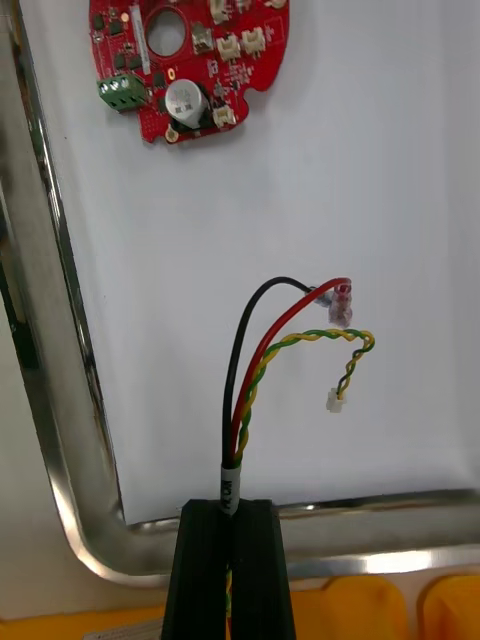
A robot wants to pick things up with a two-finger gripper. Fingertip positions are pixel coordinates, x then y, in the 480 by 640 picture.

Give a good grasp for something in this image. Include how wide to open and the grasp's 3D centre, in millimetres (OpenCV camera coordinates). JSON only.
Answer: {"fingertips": [[165, 160], [228, 51]], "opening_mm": 52, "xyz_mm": [-15, -92, 171]}

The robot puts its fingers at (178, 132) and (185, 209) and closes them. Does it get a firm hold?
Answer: No

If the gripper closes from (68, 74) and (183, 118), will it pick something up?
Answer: No

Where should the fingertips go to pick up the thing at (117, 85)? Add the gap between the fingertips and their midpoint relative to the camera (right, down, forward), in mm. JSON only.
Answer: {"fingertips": [[120, 52], [128, 131]], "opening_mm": 33, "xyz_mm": [-48, -102, 176]}

